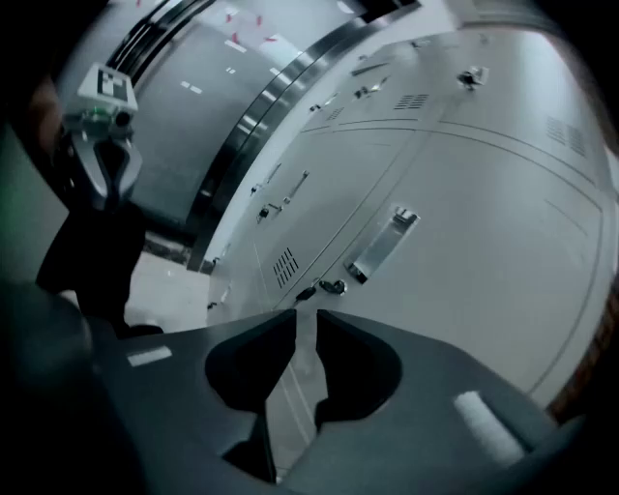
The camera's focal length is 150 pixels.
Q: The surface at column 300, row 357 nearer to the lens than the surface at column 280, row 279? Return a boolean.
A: true
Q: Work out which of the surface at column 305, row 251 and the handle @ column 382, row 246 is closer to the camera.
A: the handle @ column 382, row 246
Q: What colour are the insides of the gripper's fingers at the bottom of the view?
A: Black
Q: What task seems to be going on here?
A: A gripper is being held up to a metal locker or cabinet, perhaps to open one of its doors.
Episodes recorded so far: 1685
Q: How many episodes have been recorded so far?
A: 1685 episodes
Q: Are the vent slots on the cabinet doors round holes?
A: No, they are narrow straight slits.
